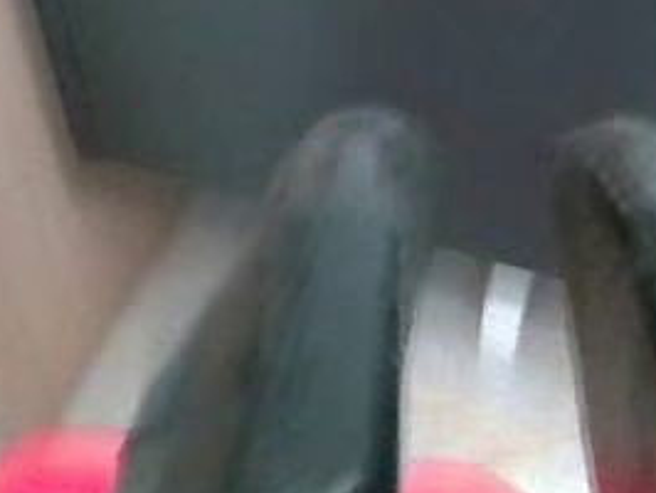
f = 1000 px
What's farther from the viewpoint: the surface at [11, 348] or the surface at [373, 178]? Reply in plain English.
Between the surface at [11, 348] and the surface at [373, 178], the object deeper in the scene is the surface at [11, 348].
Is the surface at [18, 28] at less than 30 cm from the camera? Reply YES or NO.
NO.
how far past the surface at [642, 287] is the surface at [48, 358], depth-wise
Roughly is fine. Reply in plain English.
From the viewpoint, the surface at [48, 358] is farther than the surface at [642, 287] by approximately 82 cm.
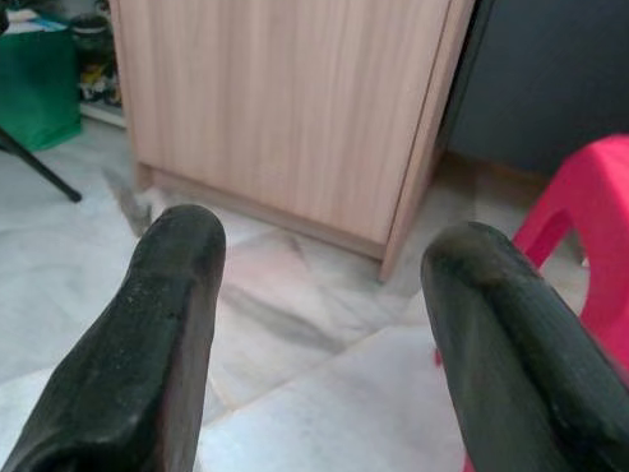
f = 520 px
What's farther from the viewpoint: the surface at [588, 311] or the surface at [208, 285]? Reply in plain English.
Between the surface at [588, 311] and the surface at [208, 285], the object deeper in the scene is the surface at [588, 311].
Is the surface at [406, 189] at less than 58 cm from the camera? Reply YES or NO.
NO.
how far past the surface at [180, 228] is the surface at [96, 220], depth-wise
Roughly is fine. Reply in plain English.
From the viewpoint, the surface at [96, 220] is farther than the surface at [180, 228] by approximately 91 cm.
